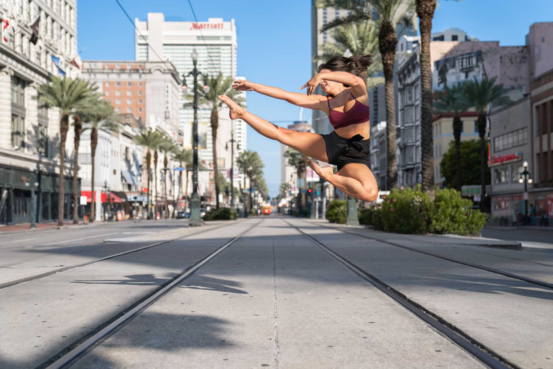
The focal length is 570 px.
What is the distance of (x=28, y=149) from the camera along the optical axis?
183ft

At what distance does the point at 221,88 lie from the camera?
5334cm

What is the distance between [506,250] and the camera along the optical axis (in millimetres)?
16422

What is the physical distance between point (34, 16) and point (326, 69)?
192 ft

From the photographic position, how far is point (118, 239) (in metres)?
20.9

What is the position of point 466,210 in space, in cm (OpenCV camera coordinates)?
(795, 111, 2392)

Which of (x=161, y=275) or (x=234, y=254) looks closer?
(x=161, y=275)

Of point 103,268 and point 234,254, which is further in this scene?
point 234,254

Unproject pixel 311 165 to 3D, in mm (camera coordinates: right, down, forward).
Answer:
(351, -189, 5766)

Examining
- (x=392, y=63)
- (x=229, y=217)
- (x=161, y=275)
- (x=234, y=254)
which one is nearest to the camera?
(x=161, y=275)

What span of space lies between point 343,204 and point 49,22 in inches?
1523

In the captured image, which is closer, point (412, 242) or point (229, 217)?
point (412, 242)

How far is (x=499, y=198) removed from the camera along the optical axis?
61.5 meters

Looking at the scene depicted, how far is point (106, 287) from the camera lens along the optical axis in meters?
8.70

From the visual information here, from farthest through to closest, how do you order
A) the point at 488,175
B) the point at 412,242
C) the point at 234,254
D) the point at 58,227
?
the point at 488,175
the point at 58,227
the point at 412,242
the point at 234,254

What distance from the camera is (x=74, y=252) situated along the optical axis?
16047mm

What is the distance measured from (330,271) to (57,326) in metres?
5.95

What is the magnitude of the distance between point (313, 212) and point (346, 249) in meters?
56.3

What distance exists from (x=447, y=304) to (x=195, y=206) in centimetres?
3070

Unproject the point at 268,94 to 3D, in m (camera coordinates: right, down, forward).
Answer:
(-0.09, -0.94, 5.93)

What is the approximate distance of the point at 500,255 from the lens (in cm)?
1427

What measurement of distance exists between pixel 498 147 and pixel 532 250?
154ft

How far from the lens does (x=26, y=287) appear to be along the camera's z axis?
346 inches
